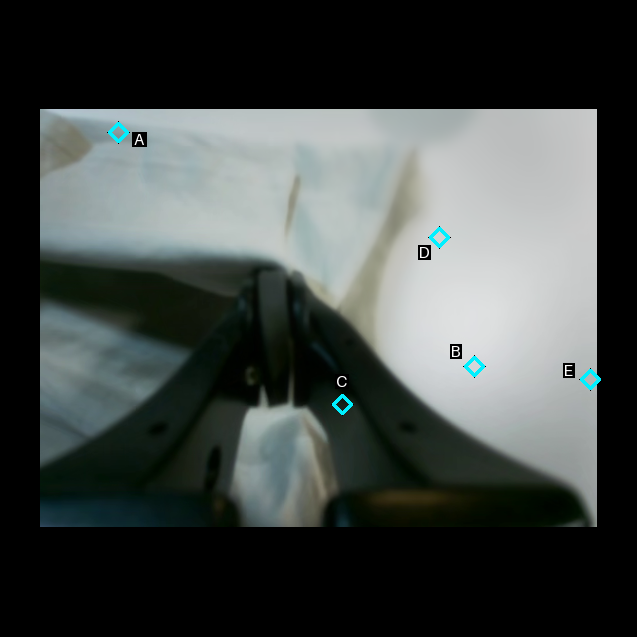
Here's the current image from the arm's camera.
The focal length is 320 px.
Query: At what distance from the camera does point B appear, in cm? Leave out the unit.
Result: 18.7
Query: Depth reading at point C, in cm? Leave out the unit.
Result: 7.4
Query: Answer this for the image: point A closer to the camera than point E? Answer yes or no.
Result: yes
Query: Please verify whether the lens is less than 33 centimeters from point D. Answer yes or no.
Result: yes
